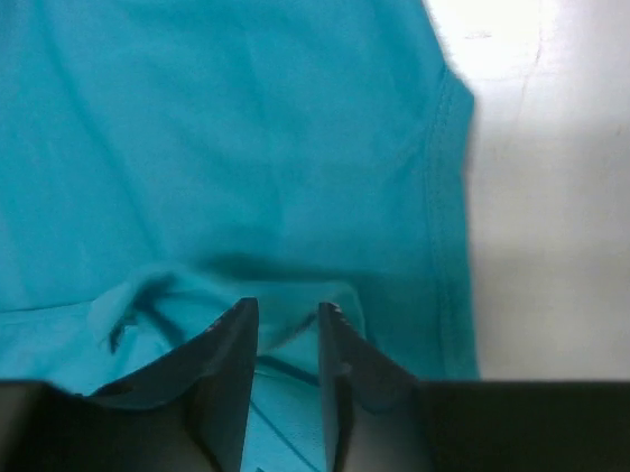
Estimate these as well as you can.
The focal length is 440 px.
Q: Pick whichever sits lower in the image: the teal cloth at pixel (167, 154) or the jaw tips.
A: In the image, the jaw tips appear lower than the teal cloth at pixel (167, 154).
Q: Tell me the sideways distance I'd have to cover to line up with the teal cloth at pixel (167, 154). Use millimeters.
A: I'd say 60 mm to the left.
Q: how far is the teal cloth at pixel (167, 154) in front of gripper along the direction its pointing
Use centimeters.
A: Around 9.3 cm forward.
